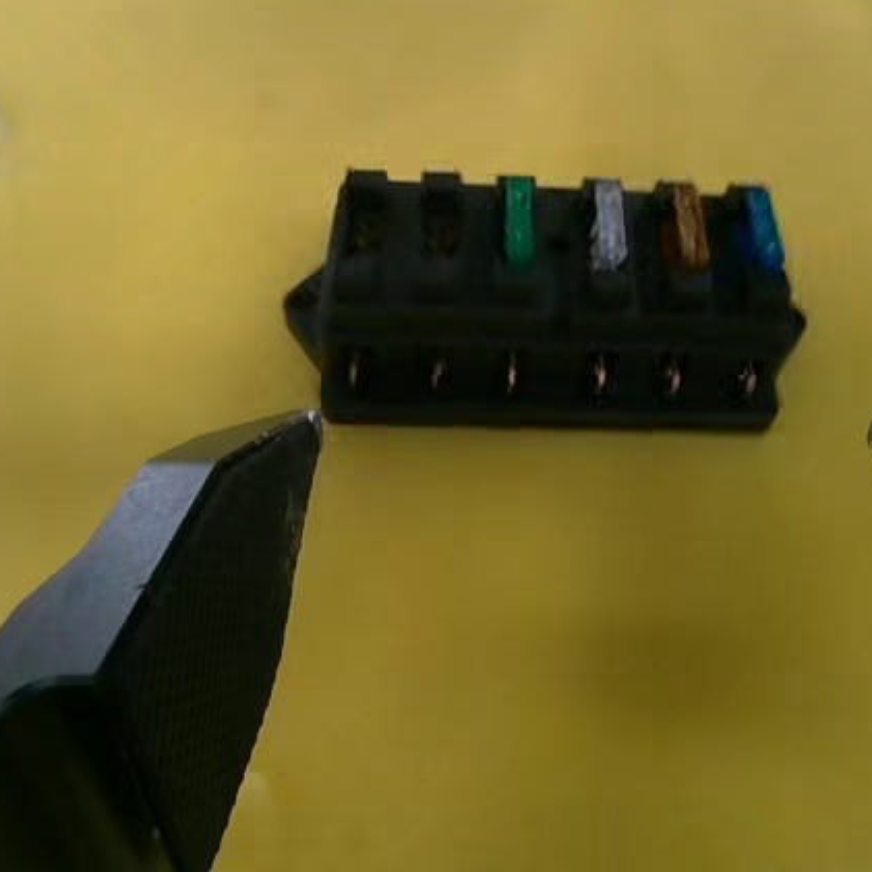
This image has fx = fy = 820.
Input: need width of the fuse box
Output: Approximately 4.9 centimetres
Input: What would the fuse box measure tip to tip?
Output: Approximately 10.5 centimetres
Input: Please report the distance between the lens and the fuse box.
Output: Approximately 15.8 centimetres
